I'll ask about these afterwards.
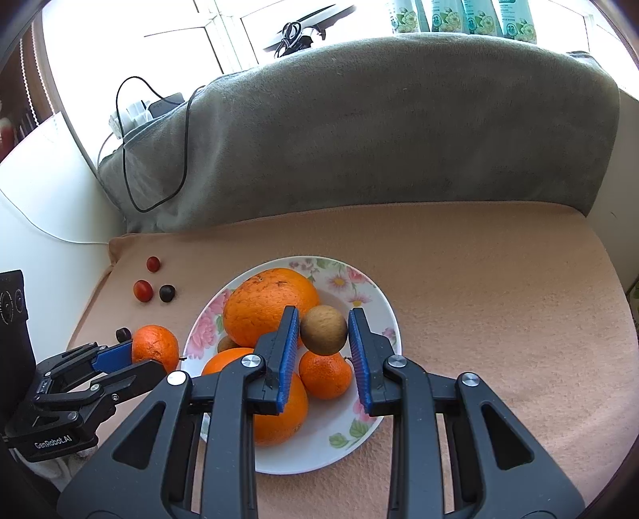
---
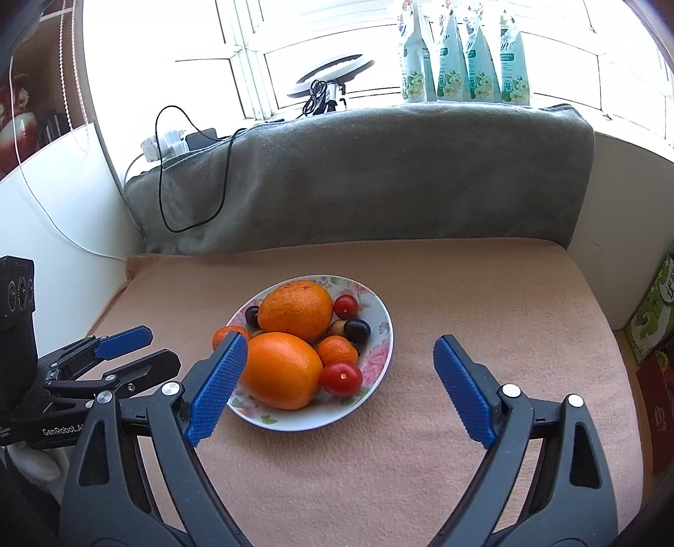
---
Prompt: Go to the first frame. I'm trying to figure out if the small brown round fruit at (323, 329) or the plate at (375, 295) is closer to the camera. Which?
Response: the small brown round fruit

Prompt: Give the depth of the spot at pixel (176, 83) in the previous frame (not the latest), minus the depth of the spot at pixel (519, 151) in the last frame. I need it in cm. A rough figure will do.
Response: 38 cm

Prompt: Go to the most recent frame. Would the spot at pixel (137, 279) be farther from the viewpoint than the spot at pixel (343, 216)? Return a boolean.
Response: true

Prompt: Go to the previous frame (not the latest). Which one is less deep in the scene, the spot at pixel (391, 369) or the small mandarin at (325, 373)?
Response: the spot at pixel (391, 369)

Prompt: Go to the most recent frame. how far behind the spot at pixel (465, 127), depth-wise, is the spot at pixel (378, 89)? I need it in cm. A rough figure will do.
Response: about 62 cm

